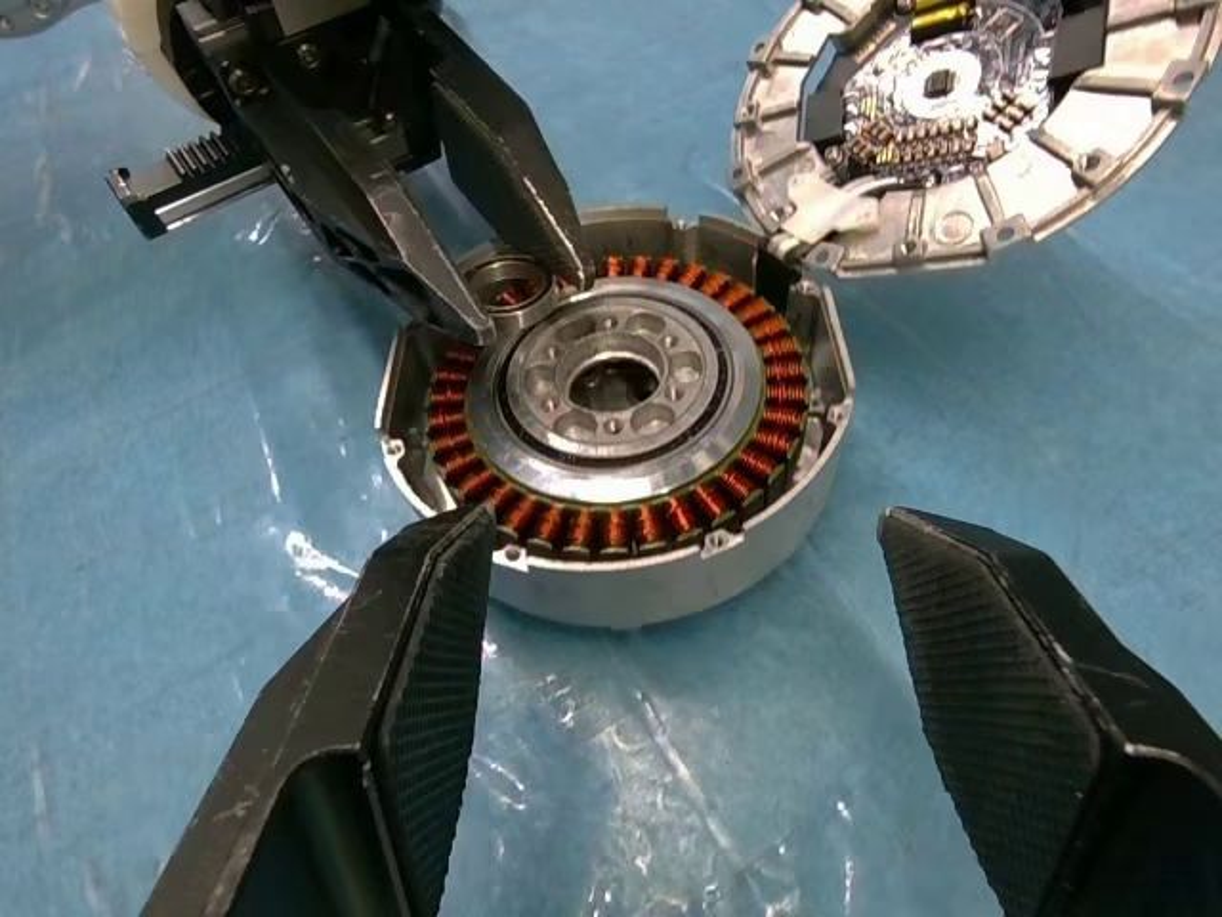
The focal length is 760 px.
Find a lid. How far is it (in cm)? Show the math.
Pixel: (913, 132)
Endpoints: (734, 137), (1165, 137)
Span in pixels = 1165 − 734 = 431 px
True span ≈ 8.5 cm
Distance = focal length × true span ÷ span in pixels = 760 × 8.5 ÷ 431 = 15.0 cm
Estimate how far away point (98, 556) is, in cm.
18.1
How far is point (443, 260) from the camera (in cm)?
13.6
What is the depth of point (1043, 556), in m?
0.080
